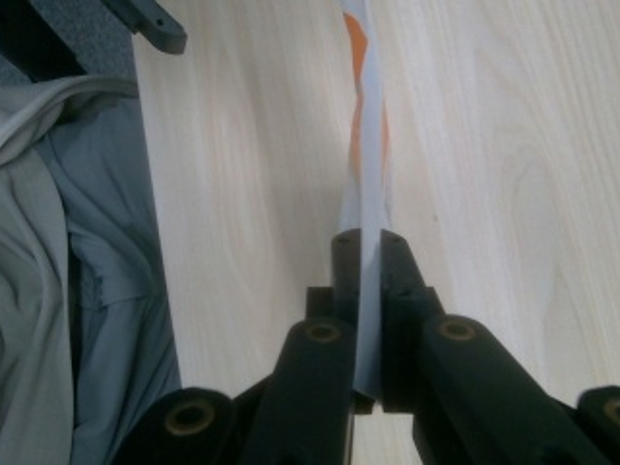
point (483, 355) further than 0.037 meters from cam Answer: yes
point (86, 243) further than 0.16 meters from cam Answer: yes
point (489, 72) further than 0.5 meters from cam Answer: no
